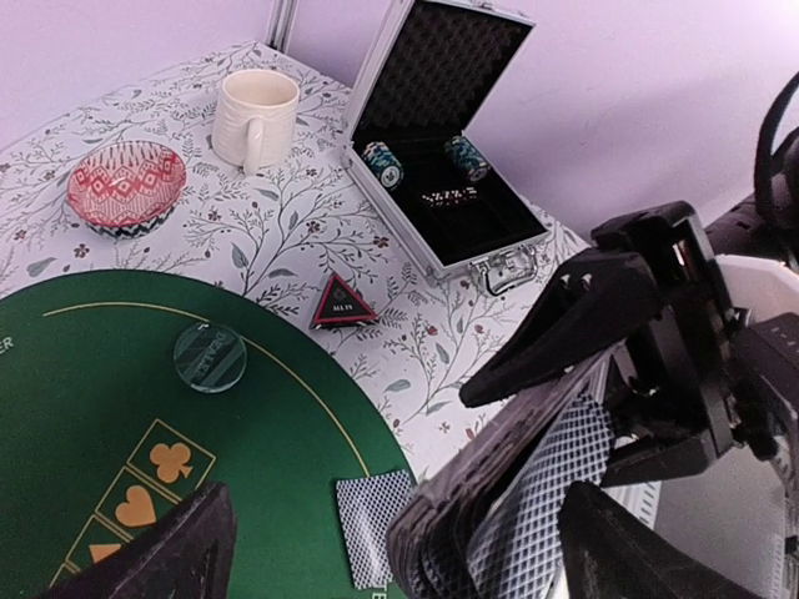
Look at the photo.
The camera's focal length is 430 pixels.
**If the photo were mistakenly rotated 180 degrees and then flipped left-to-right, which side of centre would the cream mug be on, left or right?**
Left.

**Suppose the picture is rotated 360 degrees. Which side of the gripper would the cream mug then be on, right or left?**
Left.

